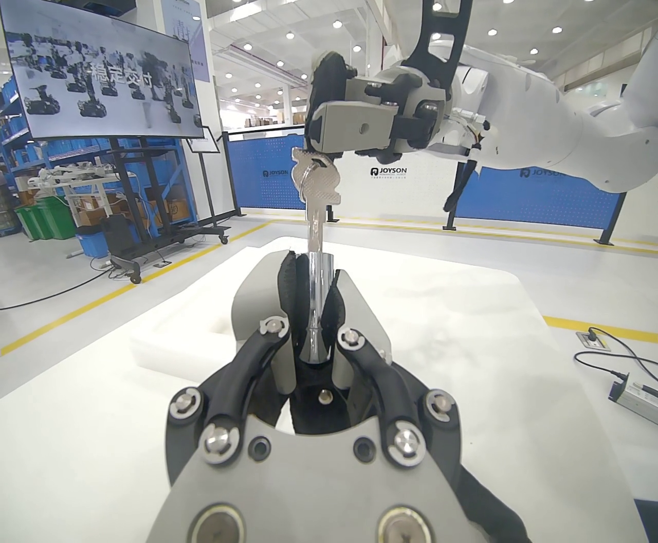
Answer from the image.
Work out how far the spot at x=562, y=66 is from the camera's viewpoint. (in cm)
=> 413.7 cm
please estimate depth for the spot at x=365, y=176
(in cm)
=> 291.5 cm
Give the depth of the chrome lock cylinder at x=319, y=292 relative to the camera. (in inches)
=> 4.9 in
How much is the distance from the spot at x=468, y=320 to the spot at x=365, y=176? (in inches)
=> 112.5 in
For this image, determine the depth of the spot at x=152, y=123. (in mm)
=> 1953 mm
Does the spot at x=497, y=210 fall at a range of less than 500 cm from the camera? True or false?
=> True
